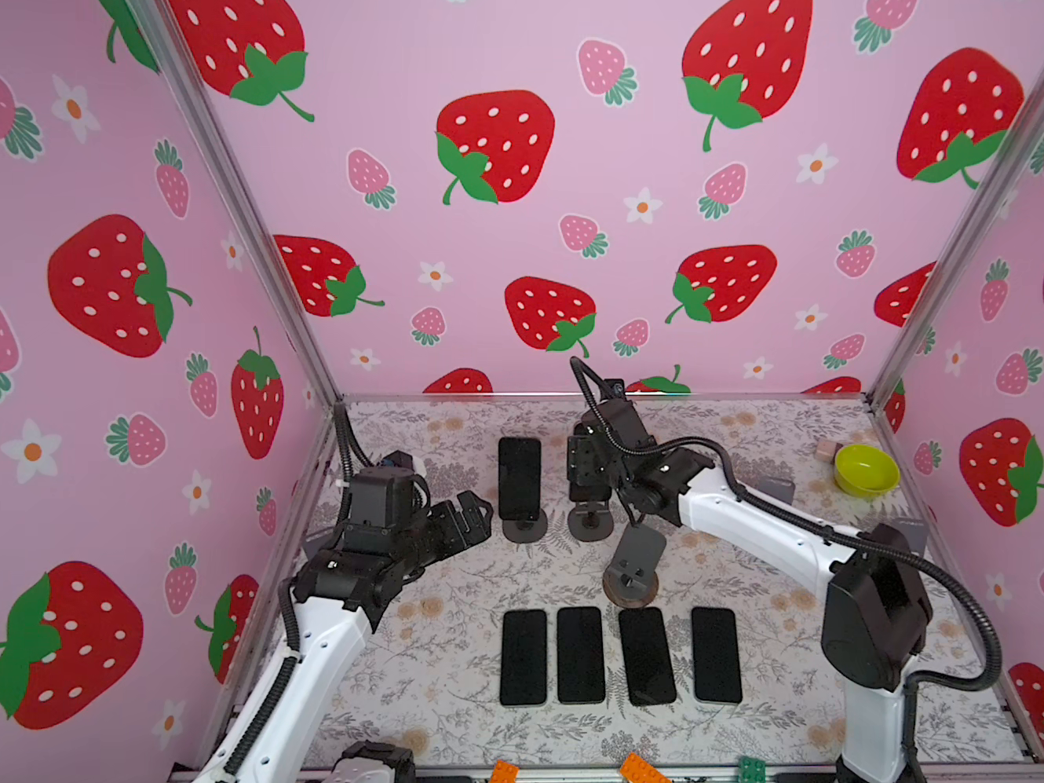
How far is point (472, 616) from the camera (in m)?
0.93
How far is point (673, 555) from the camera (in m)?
0.99
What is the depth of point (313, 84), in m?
0.81
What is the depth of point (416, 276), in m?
1.05
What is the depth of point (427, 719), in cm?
83.0
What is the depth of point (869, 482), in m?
1.07
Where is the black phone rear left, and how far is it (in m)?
(520, 459), 0.955 m
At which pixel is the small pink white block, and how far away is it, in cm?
(825, 448), 112.2 cm
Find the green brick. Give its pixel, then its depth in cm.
(754, 772), 76.8 cm
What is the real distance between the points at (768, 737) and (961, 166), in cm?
92.3
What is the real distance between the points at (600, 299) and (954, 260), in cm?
61.8
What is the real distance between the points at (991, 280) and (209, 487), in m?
1.28
